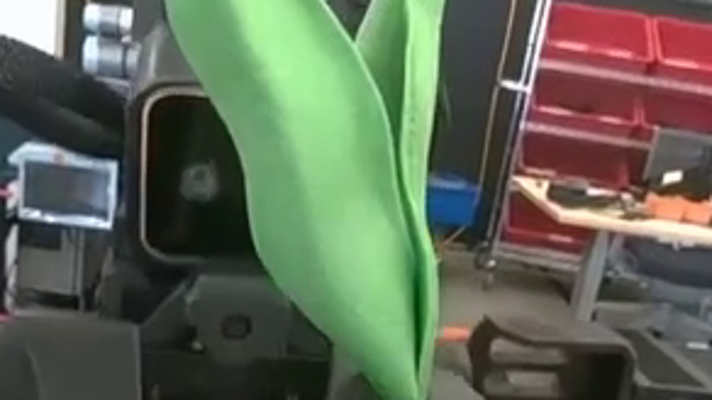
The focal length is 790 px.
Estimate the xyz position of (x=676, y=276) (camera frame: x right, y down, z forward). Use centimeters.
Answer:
(143.3, 34.9, 355.1)

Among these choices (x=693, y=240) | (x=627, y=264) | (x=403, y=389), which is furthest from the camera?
(x=627, y=264)

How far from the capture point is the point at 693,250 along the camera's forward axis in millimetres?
3538

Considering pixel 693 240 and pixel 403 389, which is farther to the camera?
pixel 693 240

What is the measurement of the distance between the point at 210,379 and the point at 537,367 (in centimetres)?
7.2

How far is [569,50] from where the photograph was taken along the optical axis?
3.964 metres

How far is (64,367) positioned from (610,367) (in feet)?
0.385

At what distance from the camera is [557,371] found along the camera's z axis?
0.572 ft

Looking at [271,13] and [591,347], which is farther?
[591,347]

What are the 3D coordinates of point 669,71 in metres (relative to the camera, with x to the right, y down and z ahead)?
(1.504, -0.606, 3.904)

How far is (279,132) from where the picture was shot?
96 millimetres

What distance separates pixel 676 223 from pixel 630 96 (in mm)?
1300

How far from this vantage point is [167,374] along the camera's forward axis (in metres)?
0.155

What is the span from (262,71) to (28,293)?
8.598ft

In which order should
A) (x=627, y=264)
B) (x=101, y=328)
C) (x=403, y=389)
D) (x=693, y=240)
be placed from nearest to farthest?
(x=403, y=389), (x=101, y=328), (x=693, y=240), (x=627, y=264)

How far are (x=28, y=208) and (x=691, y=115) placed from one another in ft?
10.137

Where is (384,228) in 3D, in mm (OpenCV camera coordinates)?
(3, 4, 98)

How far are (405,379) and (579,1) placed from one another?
4176 millimetres

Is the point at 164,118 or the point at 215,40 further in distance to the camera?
the point at 164,118

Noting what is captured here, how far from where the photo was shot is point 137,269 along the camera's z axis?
163mm

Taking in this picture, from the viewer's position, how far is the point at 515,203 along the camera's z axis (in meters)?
4.072

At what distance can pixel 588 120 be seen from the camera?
3951mm

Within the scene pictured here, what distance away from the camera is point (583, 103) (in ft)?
12.948
